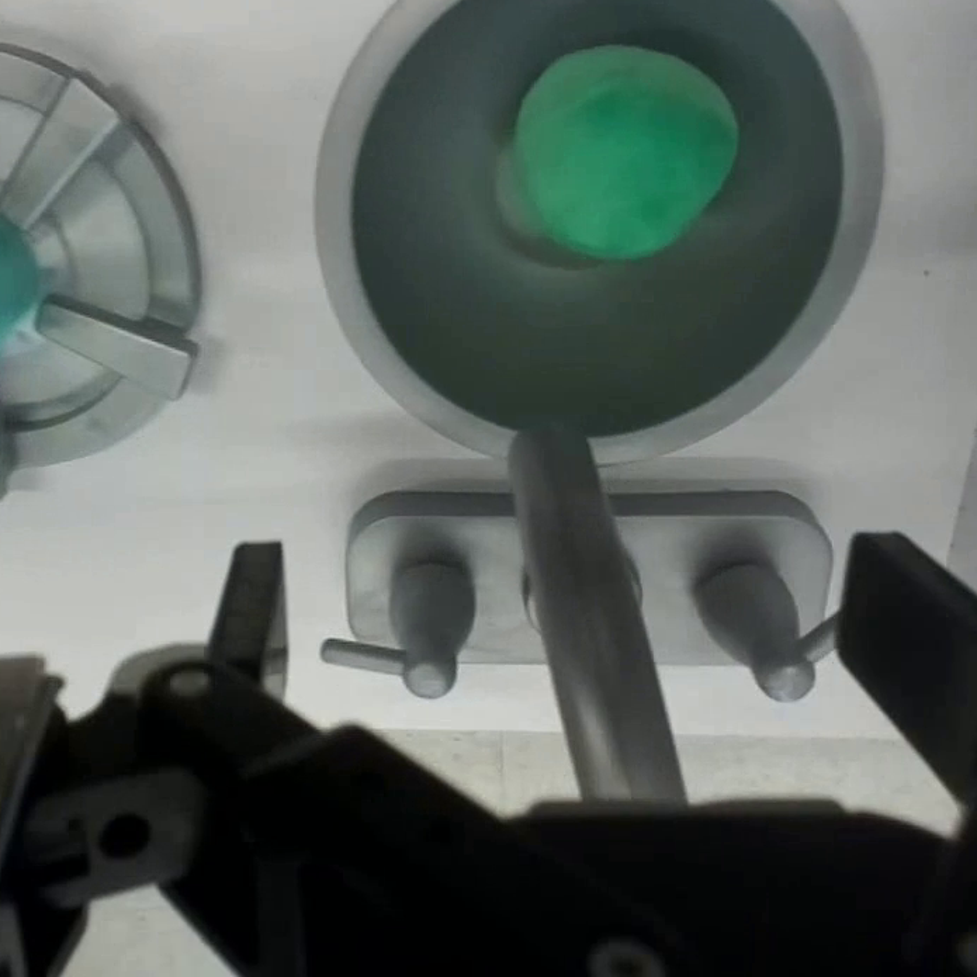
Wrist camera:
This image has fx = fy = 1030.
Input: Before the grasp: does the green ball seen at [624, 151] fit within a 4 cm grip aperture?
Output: no
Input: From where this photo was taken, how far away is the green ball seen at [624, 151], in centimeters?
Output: around 33.6 cm
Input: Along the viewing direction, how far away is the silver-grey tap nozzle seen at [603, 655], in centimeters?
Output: around 21.6 cm
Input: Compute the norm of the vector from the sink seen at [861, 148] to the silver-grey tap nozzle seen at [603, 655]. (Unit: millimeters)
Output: around 200 mm
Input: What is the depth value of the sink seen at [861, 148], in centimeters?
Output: around 31.9 cm
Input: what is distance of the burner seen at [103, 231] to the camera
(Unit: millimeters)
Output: around 324 mm
